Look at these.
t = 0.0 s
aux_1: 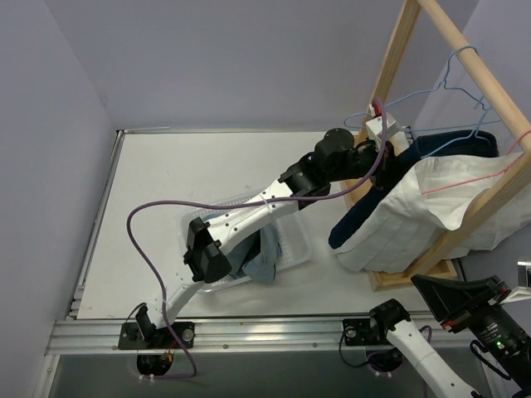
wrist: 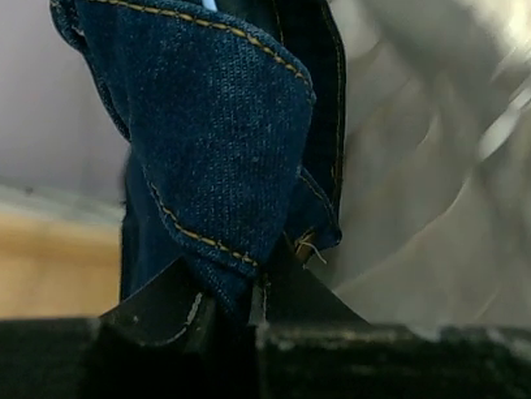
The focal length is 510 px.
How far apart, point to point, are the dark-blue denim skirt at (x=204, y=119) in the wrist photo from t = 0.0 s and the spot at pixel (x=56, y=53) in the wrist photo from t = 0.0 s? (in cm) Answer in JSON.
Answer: {"estimate_cm": 43.4}
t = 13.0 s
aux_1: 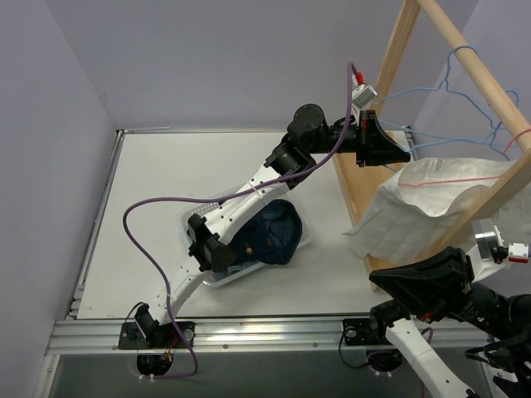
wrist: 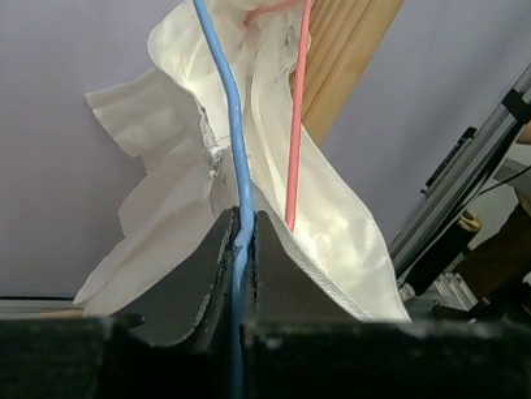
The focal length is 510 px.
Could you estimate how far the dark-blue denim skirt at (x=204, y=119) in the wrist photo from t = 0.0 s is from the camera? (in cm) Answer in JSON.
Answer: {"estimate_cm": 9.4}
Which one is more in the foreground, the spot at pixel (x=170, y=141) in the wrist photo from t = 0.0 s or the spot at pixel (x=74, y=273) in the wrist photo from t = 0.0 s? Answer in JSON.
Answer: {"estimate": "spot at pixel (x=170, y=141) in the wrist photo from t = 0.0 s"}
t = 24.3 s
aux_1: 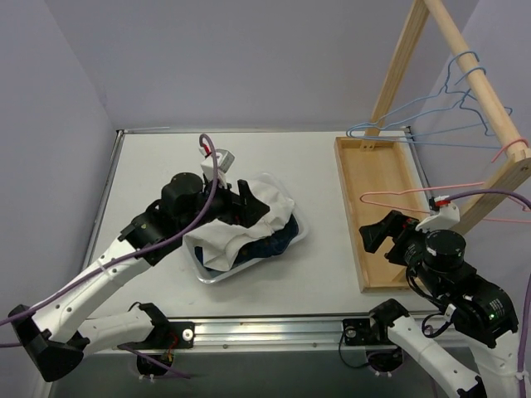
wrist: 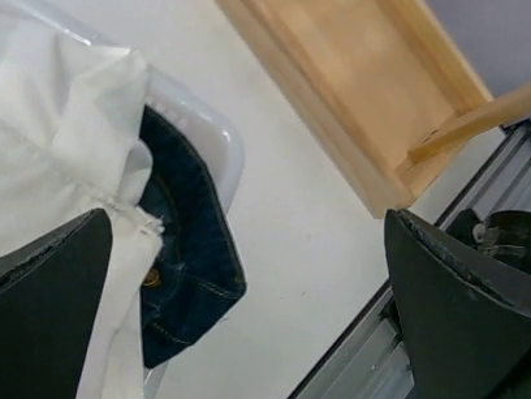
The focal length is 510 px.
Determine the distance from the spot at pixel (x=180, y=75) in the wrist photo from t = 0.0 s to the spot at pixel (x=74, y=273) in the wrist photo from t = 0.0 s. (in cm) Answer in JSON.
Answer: {"estimate_cm": 45.6}
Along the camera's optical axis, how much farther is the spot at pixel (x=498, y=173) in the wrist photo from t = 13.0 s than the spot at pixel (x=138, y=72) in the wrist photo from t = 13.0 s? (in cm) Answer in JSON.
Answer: {"estimate_cm": 23.3}
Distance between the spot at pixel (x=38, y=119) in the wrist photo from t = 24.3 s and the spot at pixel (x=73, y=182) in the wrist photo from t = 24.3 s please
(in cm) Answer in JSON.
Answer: {"estimate_cm": 5.8}
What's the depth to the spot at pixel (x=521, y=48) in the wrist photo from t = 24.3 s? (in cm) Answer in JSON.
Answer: {"estimate_cm": 69.3}
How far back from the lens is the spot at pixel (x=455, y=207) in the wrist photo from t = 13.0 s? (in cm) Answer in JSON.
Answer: {"estimate_cm": 71.8}
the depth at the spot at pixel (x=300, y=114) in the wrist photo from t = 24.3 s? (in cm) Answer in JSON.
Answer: {"estimate_cm": 55.9}
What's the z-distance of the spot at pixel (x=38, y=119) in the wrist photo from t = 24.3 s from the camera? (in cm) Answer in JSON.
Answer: {"estimate_cm": 30.8}
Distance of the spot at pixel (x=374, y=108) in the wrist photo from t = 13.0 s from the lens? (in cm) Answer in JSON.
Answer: {"estimate_cm": 59.4}
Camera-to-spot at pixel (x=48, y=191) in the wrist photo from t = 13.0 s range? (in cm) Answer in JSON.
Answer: {"estimate_cm": 53.7}
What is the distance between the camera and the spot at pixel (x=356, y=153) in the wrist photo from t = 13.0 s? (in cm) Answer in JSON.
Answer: {"estimate_cm": 63.8}
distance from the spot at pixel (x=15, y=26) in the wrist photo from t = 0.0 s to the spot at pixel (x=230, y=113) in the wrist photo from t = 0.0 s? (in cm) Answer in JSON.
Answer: {"estimate_cm": 43.9}
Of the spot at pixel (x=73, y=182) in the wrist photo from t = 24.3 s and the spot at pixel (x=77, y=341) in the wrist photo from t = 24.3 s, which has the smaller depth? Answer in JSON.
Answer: {"estimate": "spot at pixel (x=77, y=341) in the wrist photo from t = 24.3 s"}
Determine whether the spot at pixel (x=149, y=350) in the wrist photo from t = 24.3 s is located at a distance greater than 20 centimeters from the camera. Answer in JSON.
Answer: {"estimate": true}
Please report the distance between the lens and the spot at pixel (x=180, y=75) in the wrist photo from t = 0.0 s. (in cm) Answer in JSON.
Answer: {"estimate_cm": 9.3}
